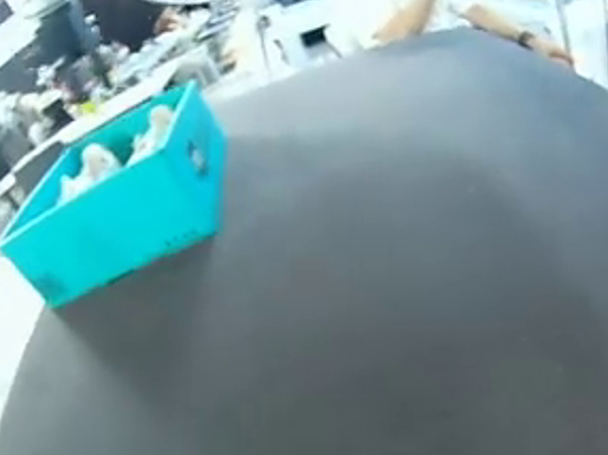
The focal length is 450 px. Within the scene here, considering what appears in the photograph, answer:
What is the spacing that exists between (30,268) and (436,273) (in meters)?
0.543

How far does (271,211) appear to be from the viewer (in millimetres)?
581

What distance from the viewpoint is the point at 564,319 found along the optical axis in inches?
12.03

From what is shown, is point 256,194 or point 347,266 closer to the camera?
point 347,266

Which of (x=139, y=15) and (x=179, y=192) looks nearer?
(x=179, y=192)

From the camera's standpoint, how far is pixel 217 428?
1.109ft

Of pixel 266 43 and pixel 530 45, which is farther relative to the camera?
pixel 266 43

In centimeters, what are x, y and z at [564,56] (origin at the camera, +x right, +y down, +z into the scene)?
(79.7, -59.5, 119.1)

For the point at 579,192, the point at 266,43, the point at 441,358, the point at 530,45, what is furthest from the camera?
the point at 266,43

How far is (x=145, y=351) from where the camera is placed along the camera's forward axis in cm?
45.0

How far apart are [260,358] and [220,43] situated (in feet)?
12.323

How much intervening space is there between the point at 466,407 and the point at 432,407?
0.081ft

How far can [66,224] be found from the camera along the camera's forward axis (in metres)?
0.541

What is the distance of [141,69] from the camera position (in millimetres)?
3121

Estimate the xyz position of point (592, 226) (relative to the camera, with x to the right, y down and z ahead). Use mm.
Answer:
(275, -16, 372)

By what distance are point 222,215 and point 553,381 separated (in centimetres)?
47.4

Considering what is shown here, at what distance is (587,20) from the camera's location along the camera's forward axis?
1.597 meters

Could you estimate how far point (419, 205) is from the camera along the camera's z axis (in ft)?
1.587

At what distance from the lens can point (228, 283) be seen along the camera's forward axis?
48.9 cm

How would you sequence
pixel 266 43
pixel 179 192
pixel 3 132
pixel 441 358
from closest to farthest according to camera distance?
1. pixel 441 358
2. pixel 179 192
3. pixel 266 43
4. pixel 3 132

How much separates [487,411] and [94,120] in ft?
7.980

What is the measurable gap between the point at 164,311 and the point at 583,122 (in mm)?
595

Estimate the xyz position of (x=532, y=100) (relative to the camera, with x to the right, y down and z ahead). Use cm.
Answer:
(33.9, -21.1, 60.9)
